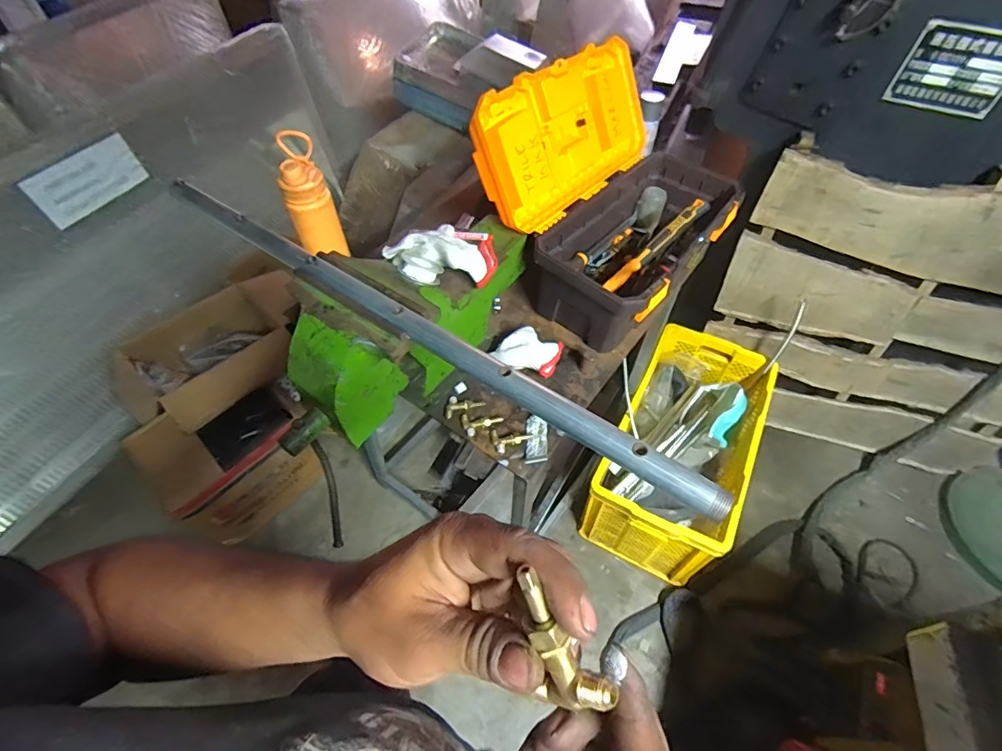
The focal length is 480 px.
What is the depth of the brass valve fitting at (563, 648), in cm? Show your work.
Endpoints: (516, 570), (614, 707)
True span ≈ 6.5 cm
Apparent span = sqrt((614 - 516)^2 + (707 - 570)^2) = 168 px
Distance = focal length * true span / apparent span = 480 * 6.5 / 168 = 18.6 cm
